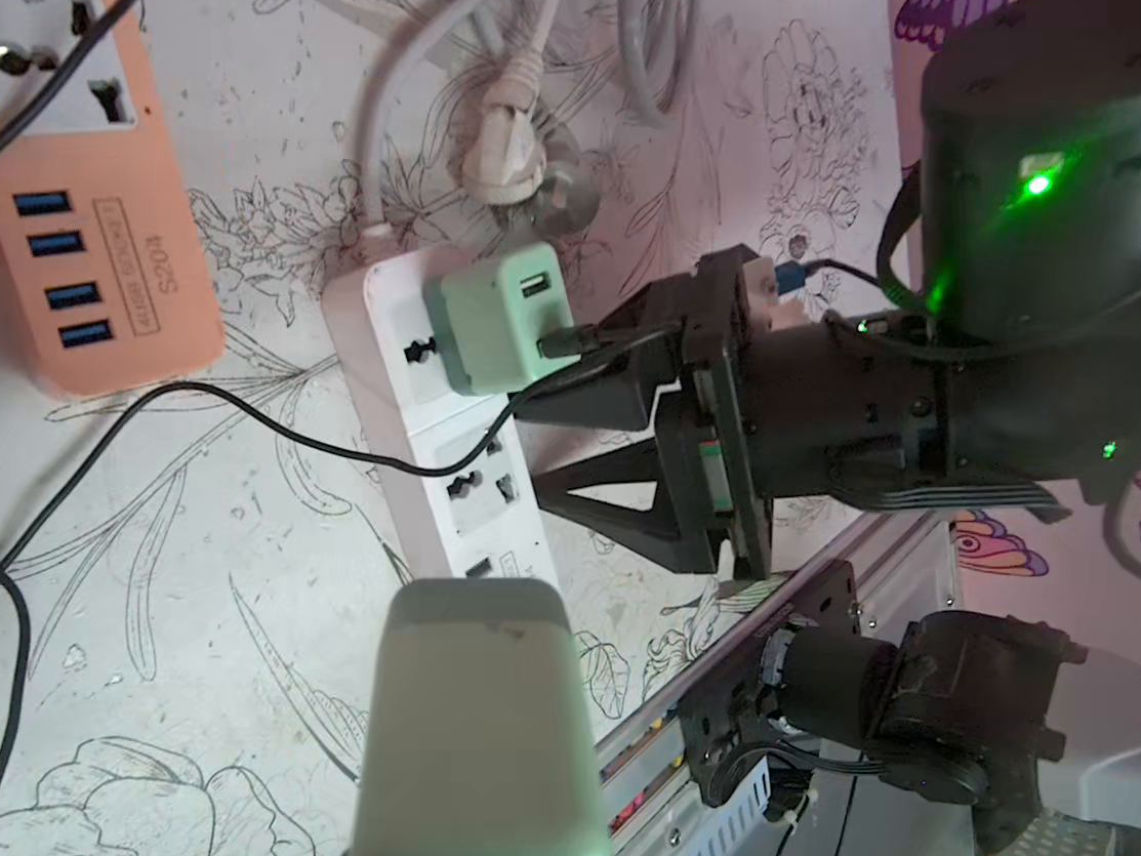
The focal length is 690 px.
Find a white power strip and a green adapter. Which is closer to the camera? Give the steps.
White power strip: at (465, 522), depth ≈ 26.9 cm
Green adapter: at (499, 303), depth ≈ 23.6 cm
Compare the depths: 23.6 < 26.9
Answer: green adapter
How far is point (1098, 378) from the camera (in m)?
0.177
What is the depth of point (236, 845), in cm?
24.6
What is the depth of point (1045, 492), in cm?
20.4
